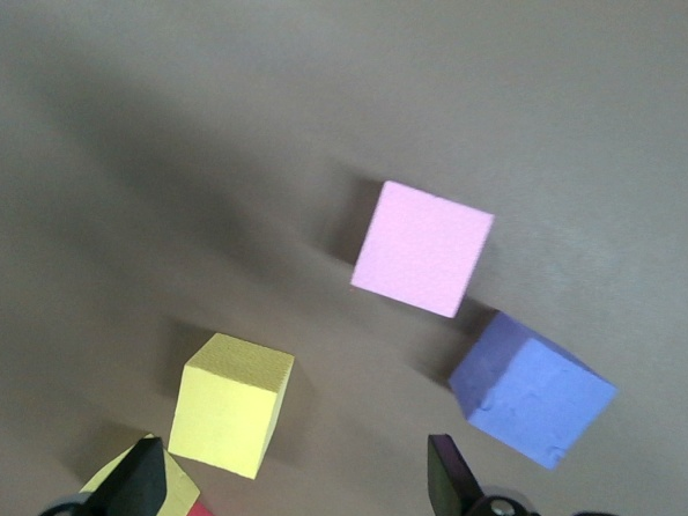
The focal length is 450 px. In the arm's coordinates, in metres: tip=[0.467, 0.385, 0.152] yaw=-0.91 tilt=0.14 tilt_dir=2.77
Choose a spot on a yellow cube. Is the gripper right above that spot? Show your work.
Yellow cube: pixel (231, 403)
Where the gripper would land: (335, 322)
Gap right in the picture ≈ -0.058 m
Gap up in the picture ≈ -0.036 m
Picture right, in the arm's axes = (cos(yaw), sin(yaw)) = (cos(-0.91), sin(-0.91)) = (0.614, -0.790)
Picture up, in the arm's axes = (-sin(yaw), cos(yaw)) = (0.790, 0.614)
Move = gap right × picture right + gap up × picture up = -0.058 × (0.614, -0.790) + (-0.036) × (0.790, 0.614) = (-0.064, 0.024) m
Goal = tip + move = (0.467, 0.385) + (-0.064, 0.024) = (0.403, 0.409) m
Length of the move = √((-0.064)² + 0.024²) = 0.068 m
Lined up (within 0.02 m)? 0.068 ≥ 0.02, so no
